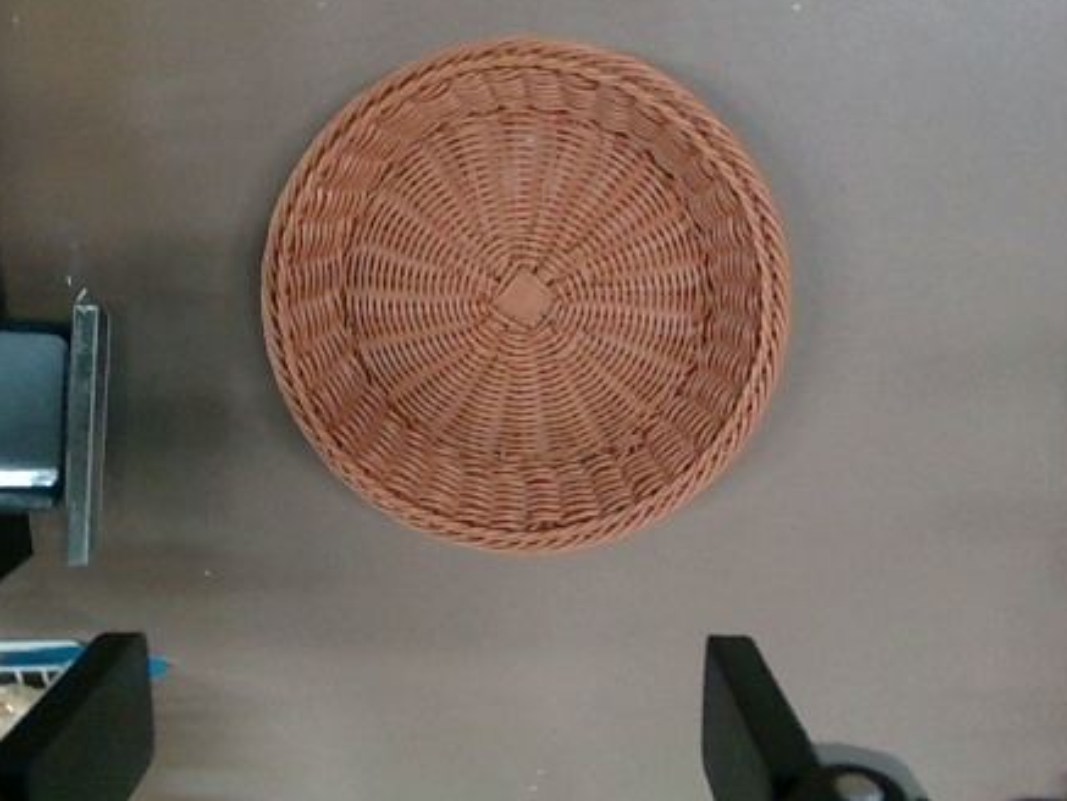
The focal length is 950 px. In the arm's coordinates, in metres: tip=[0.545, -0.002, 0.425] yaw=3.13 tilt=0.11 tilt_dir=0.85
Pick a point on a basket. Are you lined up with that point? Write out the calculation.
Basket: pixel (528, 272)
Spot straight below the gripper: (528, 266)
Offset right in the picture ≈ 0.000 m
Offset up in the picture ≈ -0.003 m
Picture right, in the arm's axes = (cos(yaw), sin(yaw)) = (cos(3.13), sin(3.13)) = (-1.000, 0.012)
Picture up, in the arm's axes = (-sin(yaw), cos(yaw)) = (-0.012, -1.000)
Move = offset right * picture right + offset up * picture up = 0.000 * (-1.000, 0.012) + (-0.003) * (-0.012, -1.000) = (0.000, 0.003) m
Goal = tip + move = (0.545, -0.002) + (0.000, 0.003) = (0.545, 0.001) m
Length of the move = sqrt(0.000^2 + 0.003^2) = 0.003 m
Lined up (within 0.02 m)? 0.003 < 0.02, so yes
